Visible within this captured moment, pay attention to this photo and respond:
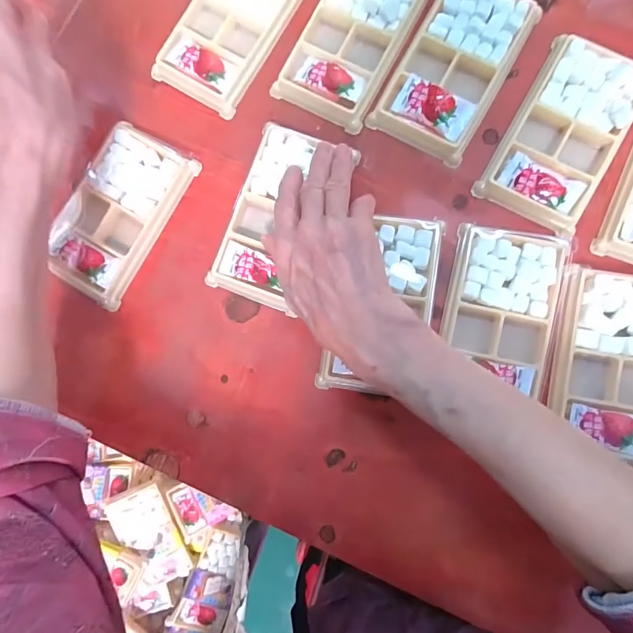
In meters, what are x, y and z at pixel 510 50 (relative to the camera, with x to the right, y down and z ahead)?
(0.146, -0.199, 0.319)

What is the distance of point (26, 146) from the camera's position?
0.26m

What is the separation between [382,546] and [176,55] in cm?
41.4

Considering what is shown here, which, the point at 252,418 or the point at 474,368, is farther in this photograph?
the point at 252,418

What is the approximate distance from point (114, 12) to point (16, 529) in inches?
15.89

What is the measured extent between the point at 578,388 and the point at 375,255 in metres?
0.19

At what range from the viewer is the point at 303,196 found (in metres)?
0.29

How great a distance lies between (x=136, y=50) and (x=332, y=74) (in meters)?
0.18

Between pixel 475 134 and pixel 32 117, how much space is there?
0.30 m

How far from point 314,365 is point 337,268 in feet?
0.29

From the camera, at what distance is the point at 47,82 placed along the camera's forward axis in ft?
0.87

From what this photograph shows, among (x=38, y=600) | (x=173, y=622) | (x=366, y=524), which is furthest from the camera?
(x=173, y=622)

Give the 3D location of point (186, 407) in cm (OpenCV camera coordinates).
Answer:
(-10.2, 7.2, 31.6)

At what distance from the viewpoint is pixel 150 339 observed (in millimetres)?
327

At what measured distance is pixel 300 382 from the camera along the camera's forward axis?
0.31 meters

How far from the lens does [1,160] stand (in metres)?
0.25

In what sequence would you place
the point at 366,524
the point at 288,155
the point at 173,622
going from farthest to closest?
the point at 173,622 → the point at 288,155 → the point at 366,524

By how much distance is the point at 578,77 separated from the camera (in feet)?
1.02

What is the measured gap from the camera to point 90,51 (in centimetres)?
36.7

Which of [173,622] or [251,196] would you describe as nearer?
[251,196]

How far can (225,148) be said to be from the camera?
0.34 meters

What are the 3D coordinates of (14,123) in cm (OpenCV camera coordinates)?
(-18.1, -11.4, 25.4)

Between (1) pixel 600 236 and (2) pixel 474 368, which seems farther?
(1) pixel 600 236
